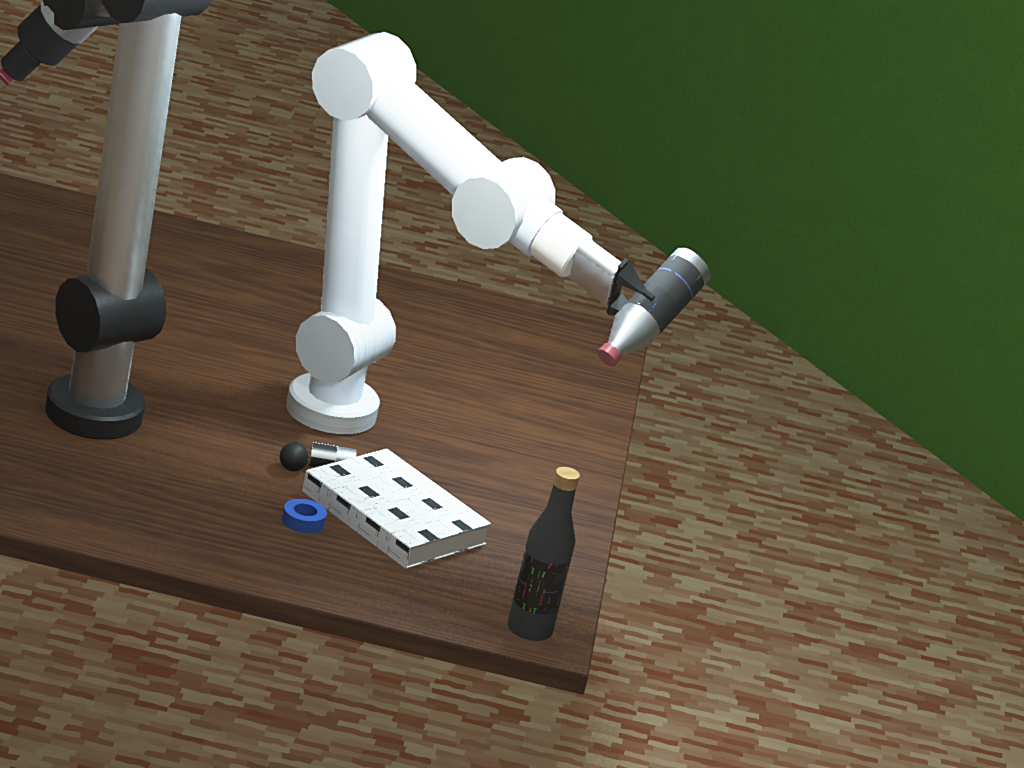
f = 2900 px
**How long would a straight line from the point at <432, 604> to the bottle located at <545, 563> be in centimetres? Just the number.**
17

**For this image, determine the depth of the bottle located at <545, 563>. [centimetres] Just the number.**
364

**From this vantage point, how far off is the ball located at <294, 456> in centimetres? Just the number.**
393

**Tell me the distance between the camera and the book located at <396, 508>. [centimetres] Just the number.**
386

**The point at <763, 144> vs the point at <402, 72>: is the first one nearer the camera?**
No

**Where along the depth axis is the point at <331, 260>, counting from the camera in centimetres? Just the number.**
400

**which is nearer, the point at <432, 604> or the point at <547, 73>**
point at <432, 604>

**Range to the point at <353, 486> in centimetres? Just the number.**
389

